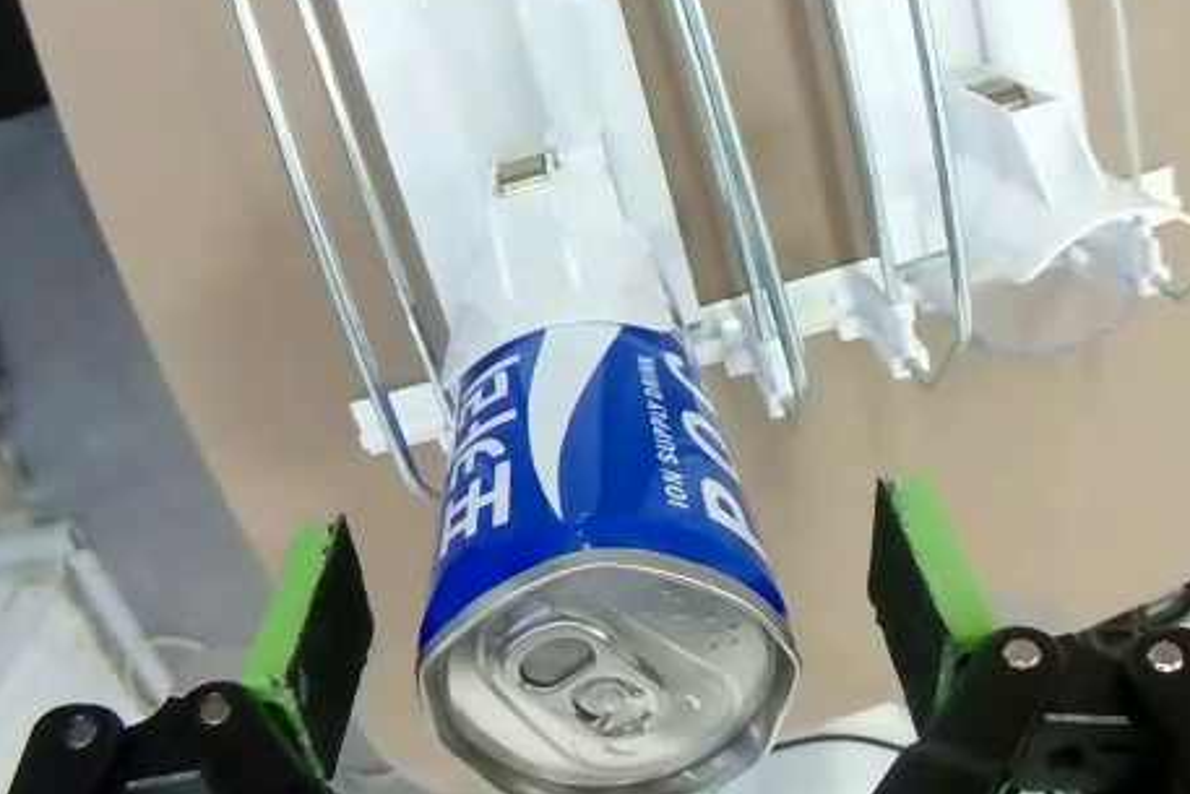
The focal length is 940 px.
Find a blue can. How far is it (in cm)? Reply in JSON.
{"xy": [608, 652], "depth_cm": 11.1}
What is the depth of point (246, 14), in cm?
20.4
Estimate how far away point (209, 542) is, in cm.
132.4
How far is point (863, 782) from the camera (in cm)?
45.1
